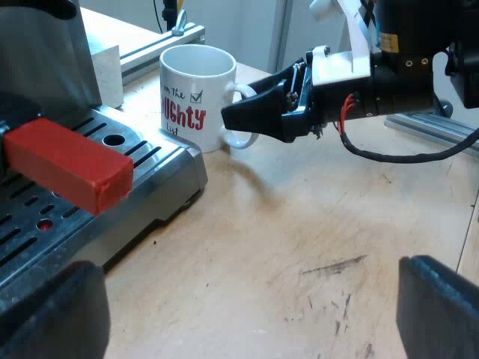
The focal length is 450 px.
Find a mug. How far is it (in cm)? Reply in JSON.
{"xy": [198, 85], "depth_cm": 45.6}
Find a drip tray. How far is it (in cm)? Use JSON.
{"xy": [47, 233], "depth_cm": 32.0}
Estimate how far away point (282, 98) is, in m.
0.40
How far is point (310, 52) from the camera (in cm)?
42.2
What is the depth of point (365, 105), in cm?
39.1
